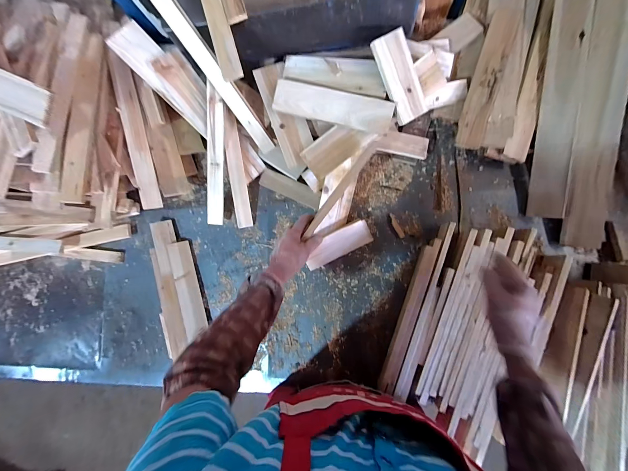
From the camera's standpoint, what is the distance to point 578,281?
57.5cm

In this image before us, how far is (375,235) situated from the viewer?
0.71 meters

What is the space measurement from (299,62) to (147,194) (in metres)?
0.53

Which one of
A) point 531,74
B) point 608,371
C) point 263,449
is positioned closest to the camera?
point 263,449

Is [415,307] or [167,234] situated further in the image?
[167,234]

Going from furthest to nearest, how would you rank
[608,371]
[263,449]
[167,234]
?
[167,234]
[608,371]
[263,449]

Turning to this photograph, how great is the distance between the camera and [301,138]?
640mm

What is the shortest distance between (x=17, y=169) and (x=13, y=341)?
1.972ft

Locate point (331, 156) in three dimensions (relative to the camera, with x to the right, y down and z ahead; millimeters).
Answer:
(40, -187, 638)

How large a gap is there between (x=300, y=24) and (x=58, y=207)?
0.78m

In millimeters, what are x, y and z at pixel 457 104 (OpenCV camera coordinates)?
(355, -324, 668)

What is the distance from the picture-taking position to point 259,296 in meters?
0.49

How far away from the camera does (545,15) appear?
2.032ft

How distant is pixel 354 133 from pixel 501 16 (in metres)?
0.45

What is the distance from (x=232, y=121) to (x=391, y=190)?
1.463ft

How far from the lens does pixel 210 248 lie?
0.79 m

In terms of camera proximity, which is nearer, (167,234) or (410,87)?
(410,87)

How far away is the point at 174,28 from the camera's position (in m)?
0.55

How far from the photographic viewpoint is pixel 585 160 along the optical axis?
1.893ft

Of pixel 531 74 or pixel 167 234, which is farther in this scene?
pixel 167 234

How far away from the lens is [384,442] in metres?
0.27

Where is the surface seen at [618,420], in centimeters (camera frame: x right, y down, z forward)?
(59.7, 36.4, 52.9)

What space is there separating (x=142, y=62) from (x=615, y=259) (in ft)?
3.77
